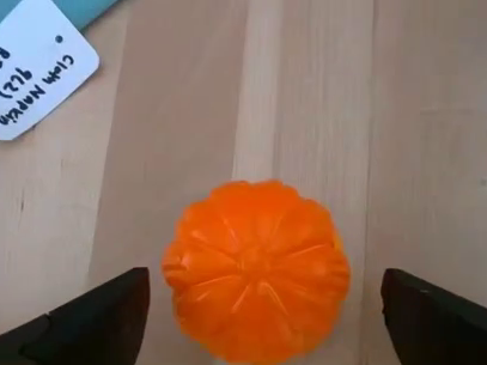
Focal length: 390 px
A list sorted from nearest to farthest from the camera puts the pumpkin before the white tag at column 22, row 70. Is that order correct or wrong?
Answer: Correct.
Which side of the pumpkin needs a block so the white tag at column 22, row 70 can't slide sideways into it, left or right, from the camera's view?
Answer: Left.
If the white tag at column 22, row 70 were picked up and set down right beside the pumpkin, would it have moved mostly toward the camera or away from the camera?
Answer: Toward the camera.
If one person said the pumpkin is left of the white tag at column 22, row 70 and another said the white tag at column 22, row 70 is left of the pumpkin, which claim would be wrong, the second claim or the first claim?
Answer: The first claim.
